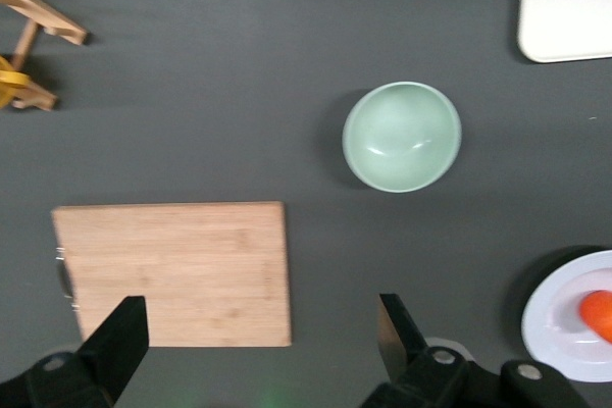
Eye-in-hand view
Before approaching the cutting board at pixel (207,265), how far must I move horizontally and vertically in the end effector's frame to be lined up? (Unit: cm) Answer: In gripper coordinates, pointing the fingers straight at the cutting board at pixel (207,265) calls for a shift of 11.0 cm to the left and 11.4 cm down.
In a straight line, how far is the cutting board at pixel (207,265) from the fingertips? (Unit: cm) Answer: Distance from the fingertips to the cutting board at pixel (207,265): 43.7 cm.
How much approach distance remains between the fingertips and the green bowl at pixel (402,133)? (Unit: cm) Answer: The forward offset of the green bowl from the gripper's fingertips along the approach axis is 35.8 cm.
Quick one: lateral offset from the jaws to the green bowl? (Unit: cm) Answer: Seen from the wrist camera, the green bowl is offset from the fingertips by 15.7 cm to the right.
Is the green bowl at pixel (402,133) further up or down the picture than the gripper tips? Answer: The green bowl at pixel (402,133) is further up in the picture.
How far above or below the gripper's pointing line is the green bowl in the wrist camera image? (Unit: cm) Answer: Relative to where the jaws point in the wrist view, the green bowl is 8.0 cm up.
